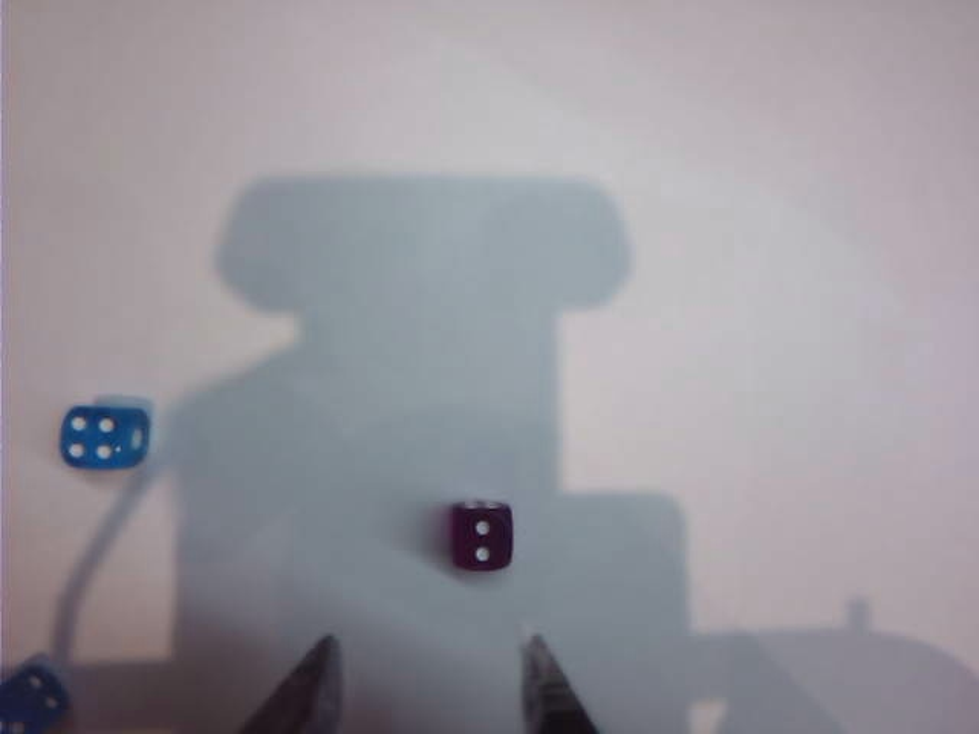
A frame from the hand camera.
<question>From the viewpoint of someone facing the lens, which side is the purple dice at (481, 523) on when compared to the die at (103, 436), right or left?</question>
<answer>left</answer>
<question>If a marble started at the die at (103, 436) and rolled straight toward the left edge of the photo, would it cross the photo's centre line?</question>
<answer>no</answer>
